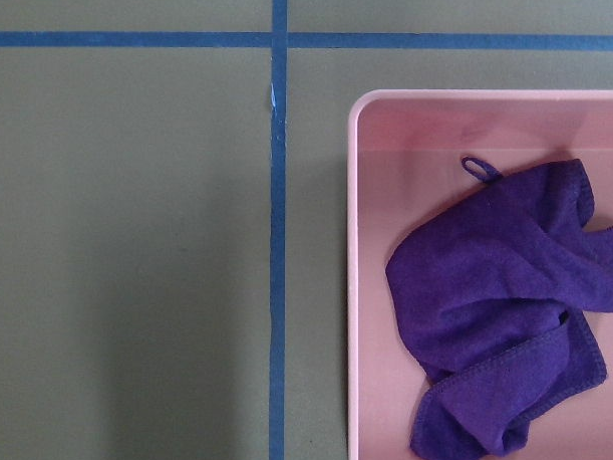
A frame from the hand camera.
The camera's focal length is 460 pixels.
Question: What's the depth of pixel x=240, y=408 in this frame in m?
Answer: 0.314 metres

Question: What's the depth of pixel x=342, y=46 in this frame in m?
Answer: 0.310 metres

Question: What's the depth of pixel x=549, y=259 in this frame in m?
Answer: 0.266 metres

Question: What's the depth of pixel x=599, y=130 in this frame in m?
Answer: 0.265 metres

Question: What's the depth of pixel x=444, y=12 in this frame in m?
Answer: 0.309 metres

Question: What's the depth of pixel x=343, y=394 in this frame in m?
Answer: 0.314 metres

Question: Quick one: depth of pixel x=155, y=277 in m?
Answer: 0.313 metres

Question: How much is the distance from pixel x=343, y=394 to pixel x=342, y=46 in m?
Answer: 0.233 metres

